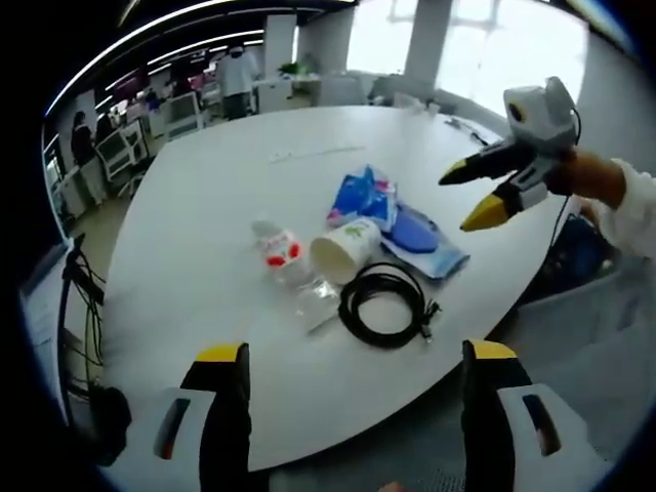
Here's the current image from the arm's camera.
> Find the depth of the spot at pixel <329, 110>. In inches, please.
35.8 in
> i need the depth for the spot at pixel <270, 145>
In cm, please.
57.7 cm
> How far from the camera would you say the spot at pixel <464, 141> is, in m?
0.860 m
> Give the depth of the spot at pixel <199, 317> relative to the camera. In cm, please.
23.5 cm
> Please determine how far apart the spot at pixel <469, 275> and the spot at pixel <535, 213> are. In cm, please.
49.5 cm
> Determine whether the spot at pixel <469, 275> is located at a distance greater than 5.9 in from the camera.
yes
